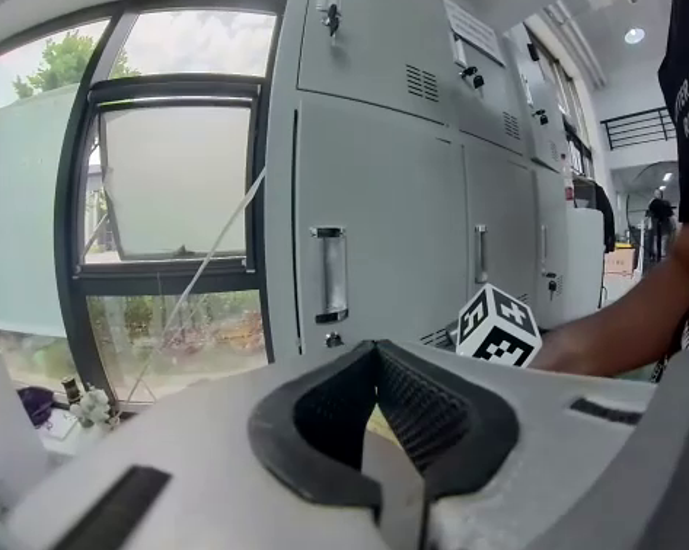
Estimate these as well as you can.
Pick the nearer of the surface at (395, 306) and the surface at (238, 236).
surface at (395, 306)
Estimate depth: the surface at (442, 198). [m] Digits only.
0.313
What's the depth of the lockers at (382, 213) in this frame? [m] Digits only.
0.278
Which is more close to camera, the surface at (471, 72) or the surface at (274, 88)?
surface at (274, 88)
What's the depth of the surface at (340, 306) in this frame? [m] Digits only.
0.260
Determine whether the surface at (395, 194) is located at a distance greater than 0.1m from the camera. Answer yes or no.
yes
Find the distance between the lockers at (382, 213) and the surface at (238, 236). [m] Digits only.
0.900
